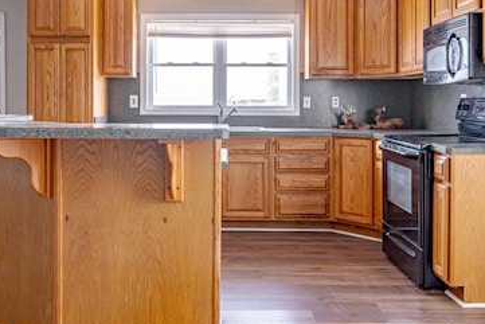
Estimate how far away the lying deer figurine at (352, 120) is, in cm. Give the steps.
Edge pixels: (339, 119), (372, 120)
Physical size ≈ 30.9 cm
Apparent size = √((372 − 339)² + (120 − 119)²) = 33 px
Focal length ≈ 500 px
Distance = focal length × physical size ÷ apparent size = 500 × 30.9 ÷ 33 = 468.2 cm
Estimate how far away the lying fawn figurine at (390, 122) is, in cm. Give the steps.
Edge pixels: (371, 124), (405, 124)
Physical size ≈ 30.1 cm
Apparent size = 405 − 371 = 34 px
Distance = focal length × physical size ÷ apparent size = 500 × 30.1 ÷ 34 = 442.6 cm
